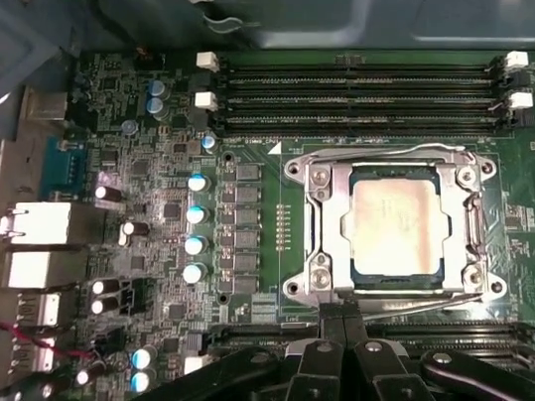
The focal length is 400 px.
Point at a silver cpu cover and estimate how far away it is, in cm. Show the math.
Pixel: (395, 226)
Endpoints: (305, 231), (484, 224)
Span in the image = sqrt((484 - 305)**2 + (231 - 224)**2) = 179 px
Real span ~ 8.3 cm
Depth = focal length * real span / span in the image = 400 * 8.3 / 179 = 18.5 cm
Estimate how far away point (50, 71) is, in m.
0.18
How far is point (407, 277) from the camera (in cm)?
17.8
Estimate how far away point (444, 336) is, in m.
0.17
